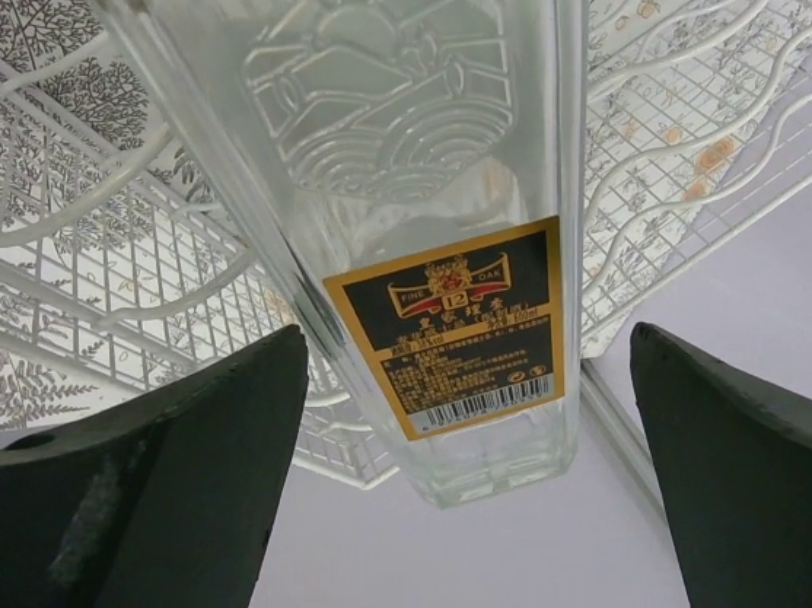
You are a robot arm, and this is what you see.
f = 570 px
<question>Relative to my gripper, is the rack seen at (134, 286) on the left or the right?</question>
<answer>Left.</answer>
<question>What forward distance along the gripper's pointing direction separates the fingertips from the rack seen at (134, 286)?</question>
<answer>0.12 meters.</answer>
